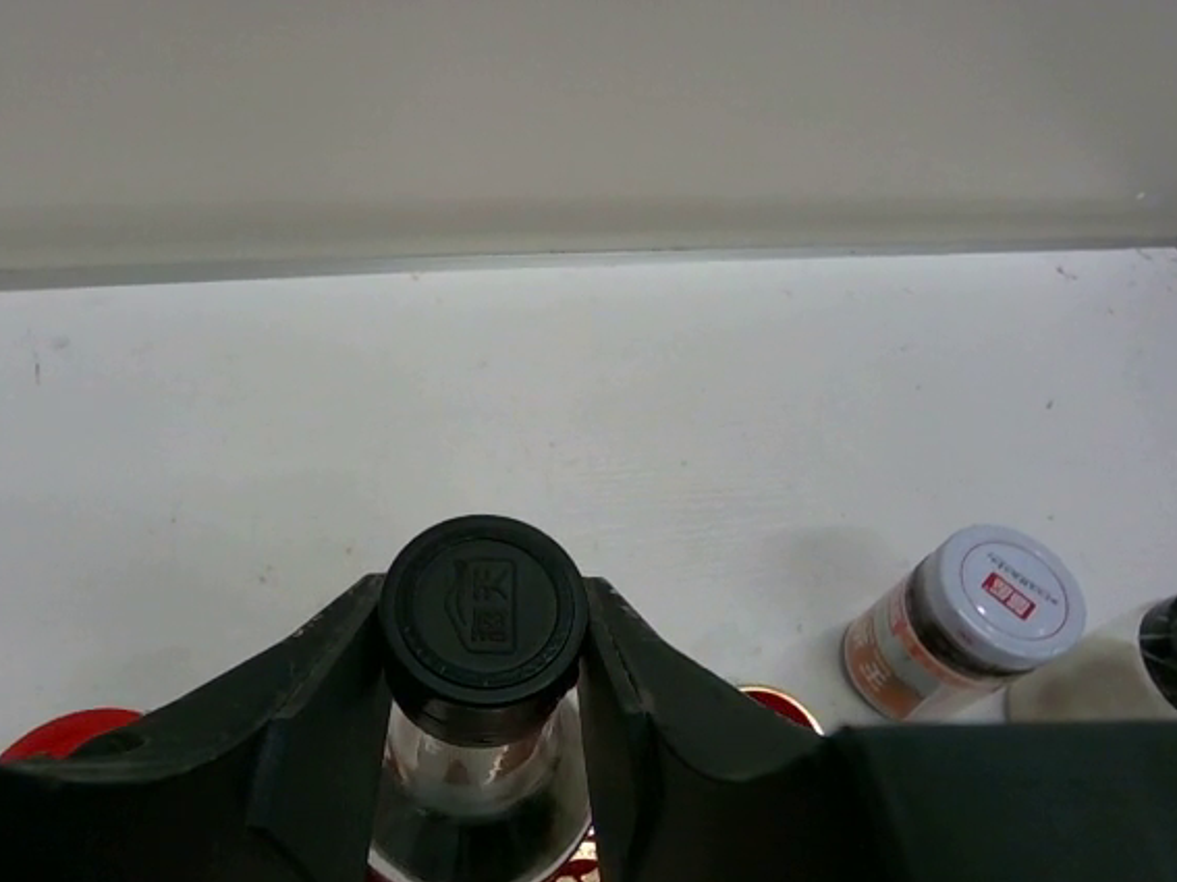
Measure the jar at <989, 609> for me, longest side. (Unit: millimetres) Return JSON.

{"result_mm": 107}

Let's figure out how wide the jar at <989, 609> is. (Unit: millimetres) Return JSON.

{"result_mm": 61}

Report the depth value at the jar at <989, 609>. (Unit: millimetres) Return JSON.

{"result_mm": 324}

